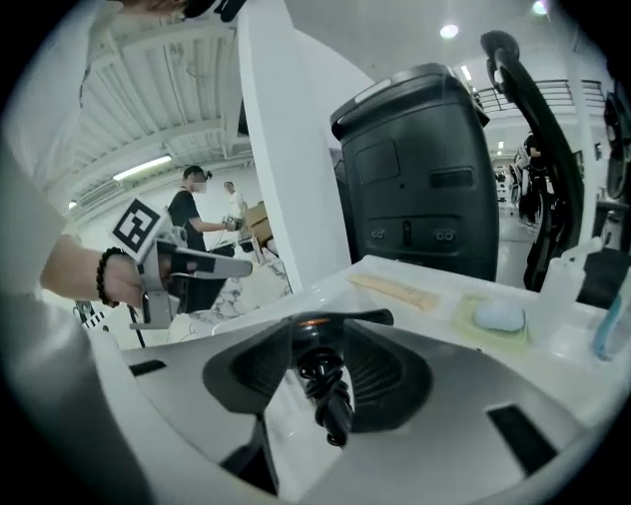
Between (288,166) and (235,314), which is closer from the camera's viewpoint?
(288,166)

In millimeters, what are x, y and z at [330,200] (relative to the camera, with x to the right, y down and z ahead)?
(57, -195, 540)

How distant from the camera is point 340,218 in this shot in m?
0.574

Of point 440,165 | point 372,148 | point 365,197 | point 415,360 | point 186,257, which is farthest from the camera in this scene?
point 365,197

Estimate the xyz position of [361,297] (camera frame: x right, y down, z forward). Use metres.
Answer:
(0.115, 0.113, 0.358)

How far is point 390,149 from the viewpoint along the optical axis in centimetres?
38.9

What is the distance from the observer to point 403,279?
31.9 cm

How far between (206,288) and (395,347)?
0.242m

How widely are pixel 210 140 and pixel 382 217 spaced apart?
3617 mm

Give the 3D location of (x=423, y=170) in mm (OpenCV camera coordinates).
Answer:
(312, -236, 345)

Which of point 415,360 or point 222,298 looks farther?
point 222,298

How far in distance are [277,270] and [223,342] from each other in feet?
1.972

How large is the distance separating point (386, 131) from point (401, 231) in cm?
33.3

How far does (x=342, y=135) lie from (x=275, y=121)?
280 millimetres

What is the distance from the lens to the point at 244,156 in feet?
10.047

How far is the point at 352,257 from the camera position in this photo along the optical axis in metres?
0.708

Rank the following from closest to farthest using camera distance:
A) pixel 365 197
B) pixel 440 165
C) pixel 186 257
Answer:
1. pixel 186 257
2. pixel 440 165
3. pixel 365 197

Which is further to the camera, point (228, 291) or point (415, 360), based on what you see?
point (228, 291)

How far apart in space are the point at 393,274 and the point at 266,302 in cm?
54.1

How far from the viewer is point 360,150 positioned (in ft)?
1.553

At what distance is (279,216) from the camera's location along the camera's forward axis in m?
0.486

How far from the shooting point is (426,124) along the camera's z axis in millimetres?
282

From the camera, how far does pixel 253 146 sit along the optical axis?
0.525 m
